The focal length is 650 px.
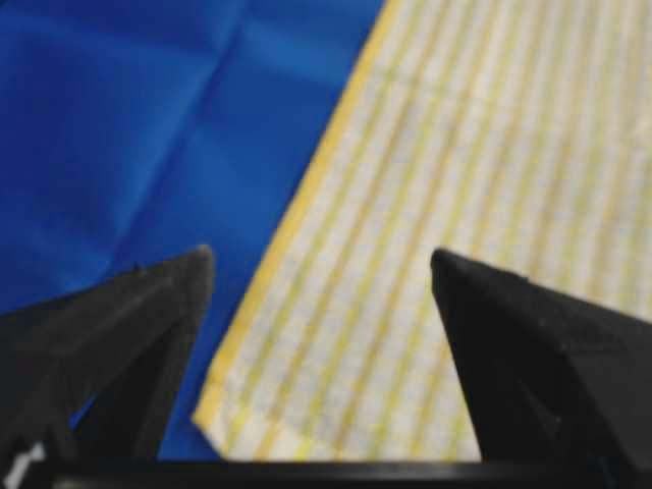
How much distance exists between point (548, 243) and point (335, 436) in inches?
4.92

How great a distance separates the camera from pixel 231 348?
0.850 ft

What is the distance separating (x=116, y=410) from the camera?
11.8cm

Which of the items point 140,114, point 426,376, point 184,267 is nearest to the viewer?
point 184,267

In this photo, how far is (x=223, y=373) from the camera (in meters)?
0.254

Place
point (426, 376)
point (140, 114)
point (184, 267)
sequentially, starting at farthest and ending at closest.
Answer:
1. point (140, 114)
2. point (426, 376)
3. point (184, 267)

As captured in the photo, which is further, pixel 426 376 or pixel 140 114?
pixel 140 114

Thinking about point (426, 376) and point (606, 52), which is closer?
point (426, 376)

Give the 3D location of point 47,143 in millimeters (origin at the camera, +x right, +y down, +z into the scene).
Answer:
(-127, -46, 306)

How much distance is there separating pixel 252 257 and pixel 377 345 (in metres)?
0.066

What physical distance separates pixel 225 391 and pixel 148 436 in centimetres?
13.2

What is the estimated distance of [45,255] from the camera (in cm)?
27.7

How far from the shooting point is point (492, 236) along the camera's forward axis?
28.4 cm

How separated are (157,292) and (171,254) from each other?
17.1 cm

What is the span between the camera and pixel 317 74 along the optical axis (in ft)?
1.080

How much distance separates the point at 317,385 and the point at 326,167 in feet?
0.339

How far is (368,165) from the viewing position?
0.303 m

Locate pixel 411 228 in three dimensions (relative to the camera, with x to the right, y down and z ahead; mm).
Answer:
(43, -5, 286)

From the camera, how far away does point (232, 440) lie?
0.242m

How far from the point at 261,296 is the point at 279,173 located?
62 mm

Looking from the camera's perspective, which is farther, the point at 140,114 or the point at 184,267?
the point at 140,114

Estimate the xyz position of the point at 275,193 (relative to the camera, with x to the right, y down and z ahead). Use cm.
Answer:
(-1.8, -2.2, 29.4)

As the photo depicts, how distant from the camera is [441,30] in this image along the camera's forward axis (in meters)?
0.346
